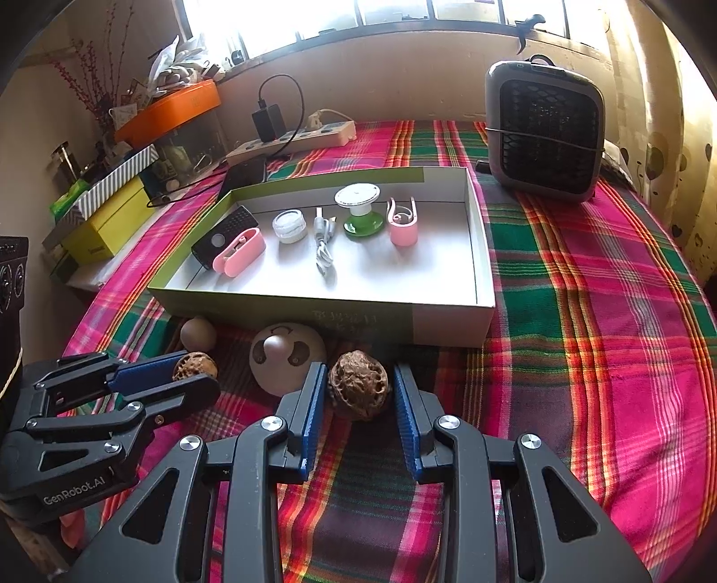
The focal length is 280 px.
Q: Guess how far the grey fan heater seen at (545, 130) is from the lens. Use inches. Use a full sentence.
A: The camera sees the grey fan heater seen at (545, 130) at a depth of 6.3 inches.
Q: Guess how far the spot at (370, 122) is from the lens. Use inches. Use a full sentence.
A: From where the picture was taken, the spot at (370, 122) is about 18.2 inches away.
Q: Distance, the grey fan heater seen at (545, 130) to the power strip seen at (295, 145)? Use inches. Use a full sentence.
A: Measured in 3D, the distance from the grey fan heater seen at (545, 130) to the power strip seen at (295, 145) is 14.8 inches.
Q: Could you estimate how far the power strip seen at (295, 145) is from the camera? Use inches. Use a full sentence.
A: From the viewpoint of this photo, the power strip seen at (295, 145) is 15.9 inches away.
